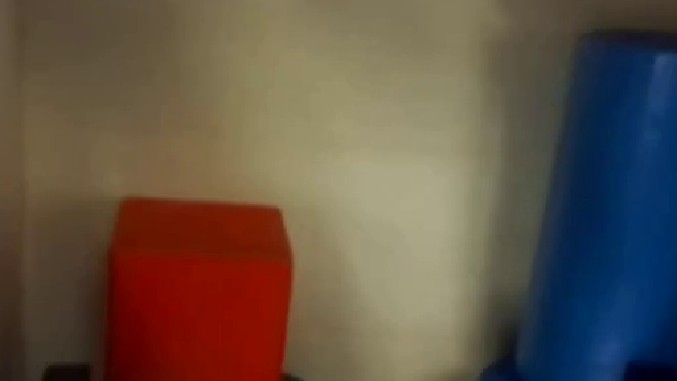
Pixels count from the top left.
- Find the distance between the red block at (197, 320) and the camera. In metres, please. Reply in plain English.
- The camera is separated from the red block at (197, 320) by 0.157 metres.
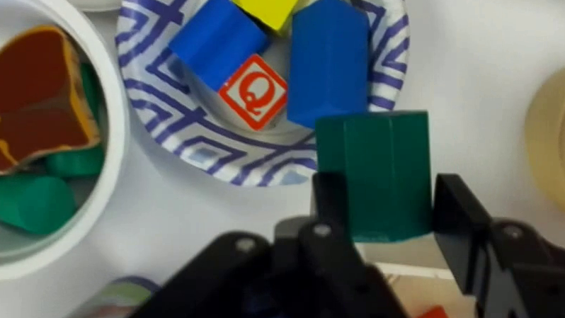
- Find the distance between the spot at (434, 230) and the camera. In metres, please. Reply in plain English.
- The camera is separated from the spot at (434, 230) by 0.166 metres.
